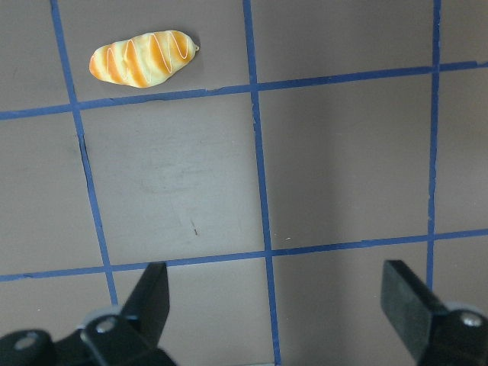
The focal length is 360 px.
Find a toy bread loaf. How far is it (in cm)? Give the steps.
Position in the image: (141, 61)
Opposite edges: (94, 75), (196, 46)
Span in pixels = √((196 − 94)² + (75 − 46)²) = 106 px
True span ≈ 13.3 cm
Distance = focal length × true span / span in pixels = 360 × 13.3 / 106 = 45.2 cm
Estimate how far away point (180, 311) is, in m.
0.551
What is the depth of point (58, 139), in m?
0.484
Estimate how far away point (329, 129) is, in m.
0.484
